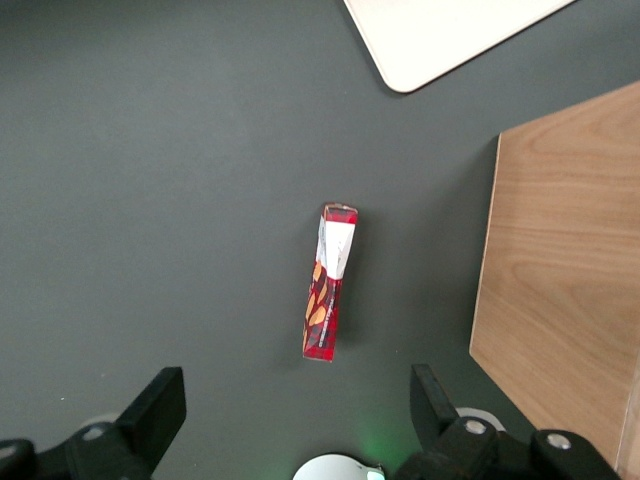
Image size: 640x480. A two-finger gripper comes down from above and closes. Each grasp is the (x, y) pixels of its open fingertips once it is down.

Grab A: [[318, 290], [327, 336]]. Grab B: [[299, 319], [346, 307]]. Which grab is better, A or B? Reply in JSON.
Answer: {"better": "B", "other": "finger_hits_object"}

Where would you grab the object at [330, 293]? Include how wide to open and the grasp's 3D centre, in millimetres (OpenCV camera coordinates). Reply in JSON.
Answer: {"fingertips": [[306, 291], [354, 287]], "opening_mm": 65, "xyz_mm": [10, 61, 536]}

